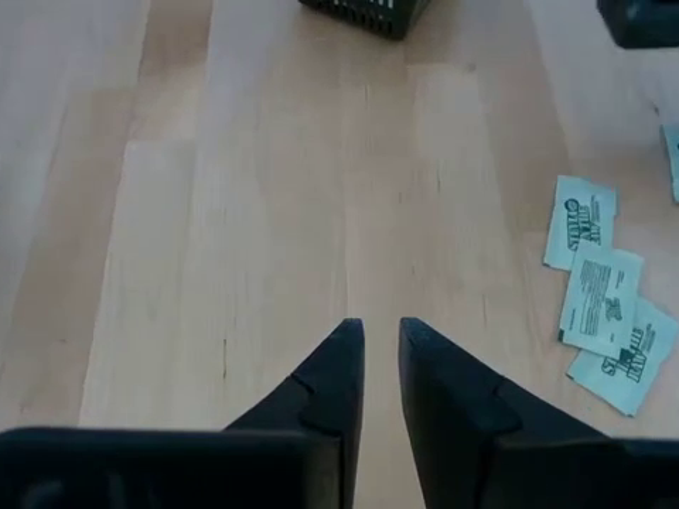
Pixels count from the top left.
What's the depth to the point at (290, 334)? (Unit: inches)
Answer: 9.7
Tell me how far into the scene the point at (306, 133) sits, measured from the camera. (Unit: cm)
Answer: 29.9
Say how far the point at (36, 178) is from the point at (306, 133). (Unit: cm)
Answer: 17.7
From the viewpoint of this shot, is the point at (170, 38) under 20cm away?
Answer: no
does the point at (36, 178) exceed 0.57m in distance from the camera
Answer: no
